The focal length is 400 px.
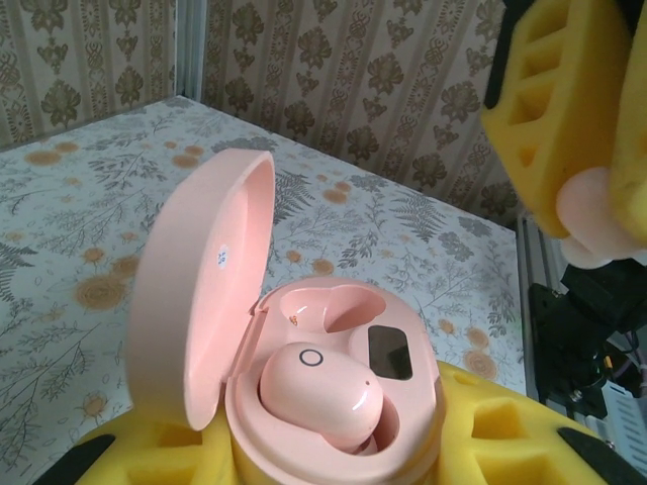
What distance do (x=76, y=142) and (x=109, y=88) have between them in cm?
16.2

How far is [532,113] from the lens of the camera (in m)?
0.098

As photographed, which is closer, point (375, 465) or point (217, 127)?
point (375, 465)

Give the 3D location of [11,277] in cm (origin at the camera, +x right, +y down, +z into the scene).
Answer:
(-29.8, 3.2, 36.8)

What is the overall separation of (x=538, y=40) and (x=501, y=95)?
0.015 meters

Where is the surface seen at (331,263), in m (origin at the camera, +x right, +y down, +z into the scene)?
(0.005, 0.026, 0.504)

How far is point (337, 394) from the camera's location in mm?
62

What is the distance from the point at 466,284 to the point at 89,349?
0.446 metres

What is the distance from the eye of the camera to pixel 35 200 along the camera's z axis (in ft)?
1.498

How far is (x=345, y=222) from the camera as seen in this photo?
0.584 meters

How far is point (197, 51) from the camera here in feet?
2.608

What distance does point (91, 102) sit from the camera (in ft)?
2.148

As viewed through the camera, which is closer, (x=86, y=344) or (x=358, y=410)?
(x=358, y=410)

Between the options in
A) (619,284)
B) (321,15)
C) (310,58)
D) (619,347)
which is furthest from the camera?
(310,58)

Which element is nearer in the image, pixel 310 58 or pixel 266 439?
pixel 266 439

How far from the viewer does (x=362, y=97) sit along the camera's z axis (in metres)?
0.736

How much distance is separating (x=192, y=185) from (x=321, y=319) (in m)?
0.052

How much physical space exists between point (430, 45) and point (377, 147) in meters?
0.199

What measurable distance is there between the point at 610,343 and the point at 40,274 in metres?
0.674

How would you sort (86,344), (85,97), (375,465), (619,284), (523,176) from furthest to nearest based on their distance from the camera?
(85,97) → (619,284) → (86,344) → (523,176) → (375,465)

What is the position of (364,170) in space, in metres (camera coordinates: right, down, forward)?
(0.070, -0.136, 0.737)

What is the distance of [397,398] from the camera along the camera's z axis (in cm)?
6.8

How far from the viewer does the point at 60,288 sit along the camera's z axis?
0.373 m
